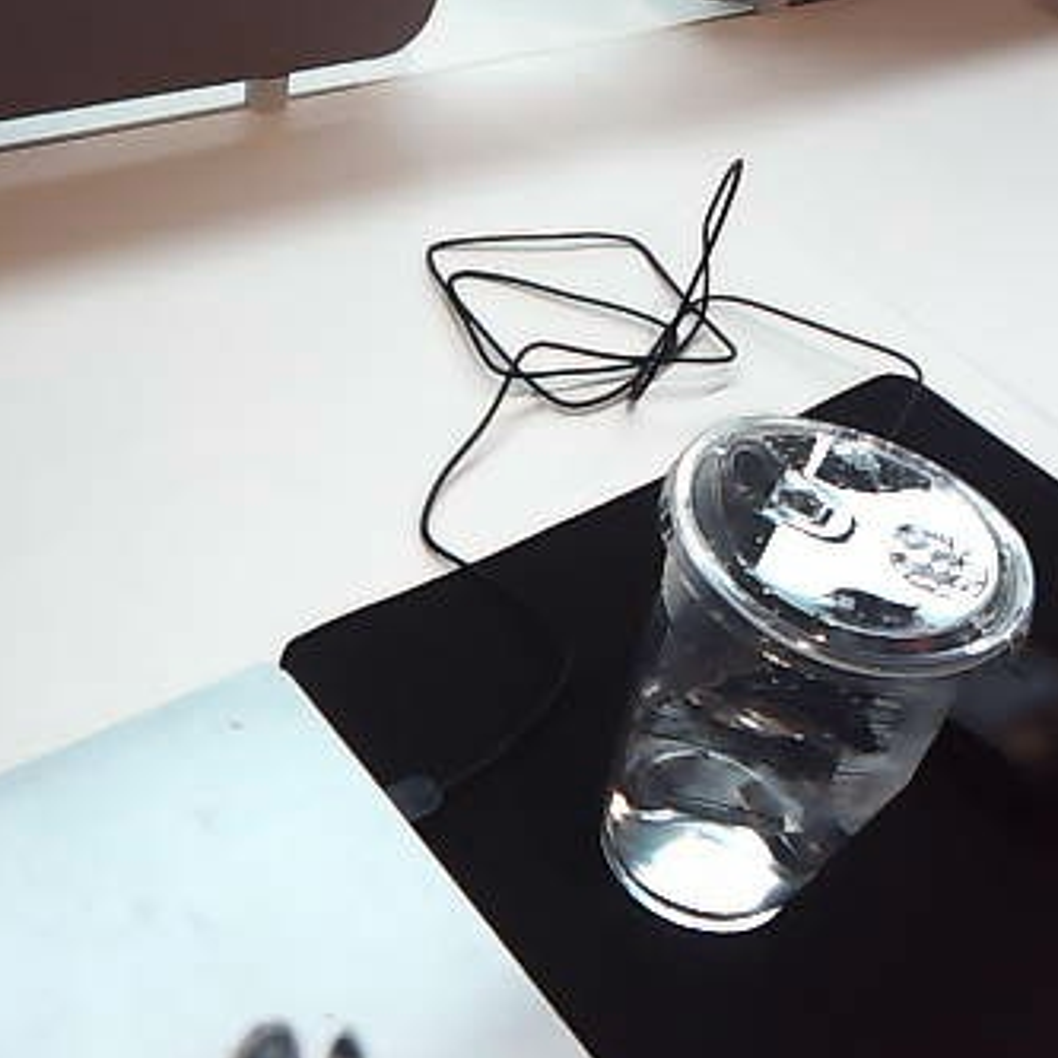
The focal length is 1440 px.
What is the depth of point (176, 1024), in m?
0.385
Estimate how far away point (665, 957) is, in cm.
43.8
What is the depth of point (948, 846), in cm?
48.7
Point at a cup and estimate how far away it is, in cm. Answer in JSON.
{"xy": [843, 576], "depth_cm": 35.6}
